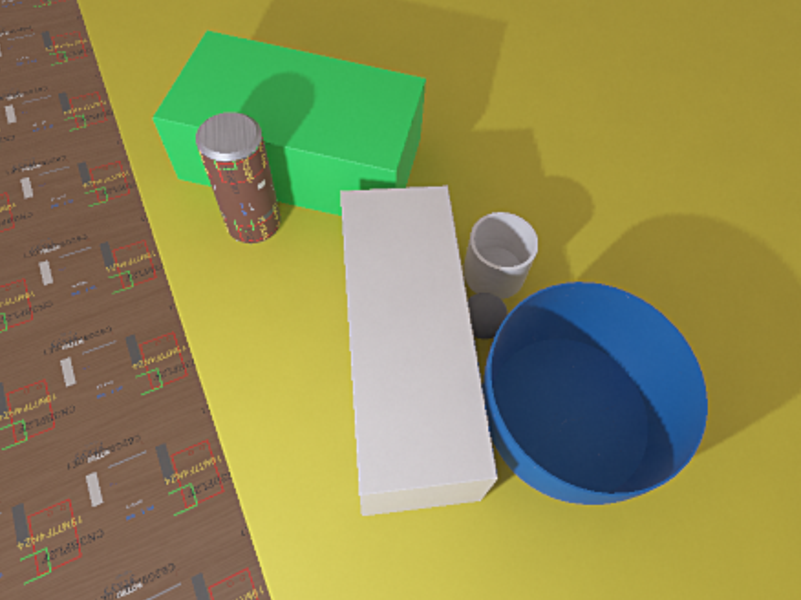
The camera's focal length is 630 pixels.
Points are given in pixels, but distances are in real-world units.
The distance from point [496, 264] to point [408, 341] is 0.17 m.
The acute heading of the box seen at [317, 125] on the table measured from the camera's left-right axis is 14°.
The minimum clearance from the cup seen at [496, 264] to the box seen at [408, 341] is 0.02 m.
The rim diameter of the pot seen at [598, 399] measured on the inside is 0.17 m.
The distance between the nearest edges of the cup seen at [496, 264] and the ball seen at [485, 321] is 0.01 m.
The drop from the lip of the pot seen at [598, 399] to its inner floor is 0.09 m.
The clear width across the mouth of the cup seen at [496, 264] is 0.06 m.
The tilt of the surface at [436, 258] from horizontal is 0°.
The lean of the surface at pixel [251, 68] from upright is 90°.
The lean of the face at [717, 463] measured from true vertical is 90°.
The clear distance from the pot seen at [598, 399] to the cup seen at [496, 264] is 0.04 m.
